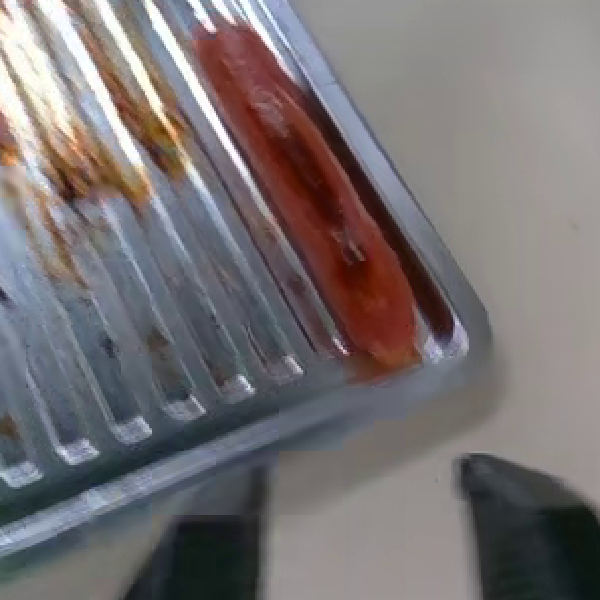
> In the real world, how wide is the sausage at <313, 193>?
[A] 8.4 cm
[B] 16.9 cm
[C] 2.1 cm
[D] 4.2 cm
C
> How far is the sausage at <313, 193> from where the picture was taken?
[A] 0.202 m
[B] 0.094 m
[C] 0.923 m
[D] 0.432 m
A
